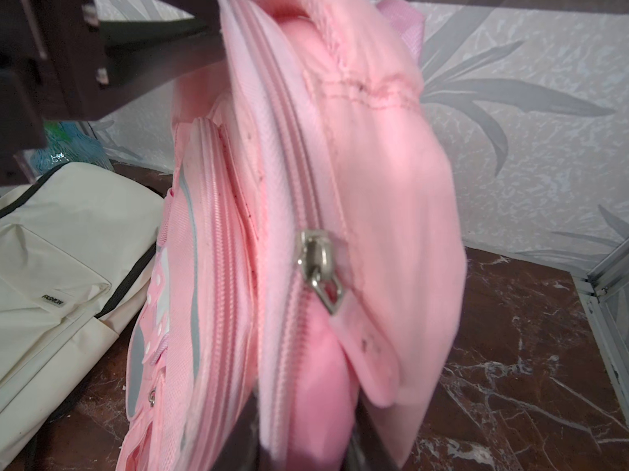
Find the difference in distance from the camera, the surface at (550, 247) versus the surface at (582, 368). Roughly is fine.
Close to 5 in.
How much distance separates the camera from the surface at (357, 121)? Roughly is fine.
Approximately 3 in.
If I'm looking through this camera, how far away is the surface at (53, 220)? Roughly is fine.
The camera is 18 in from the surface at (53, 220).
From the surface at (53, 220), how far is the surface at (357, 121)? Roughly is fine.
23 in
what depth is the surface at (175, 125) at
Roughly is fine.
About 6 in.
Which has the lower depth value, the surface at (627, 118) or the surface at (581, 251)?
The surface at (627, 118) is closer.
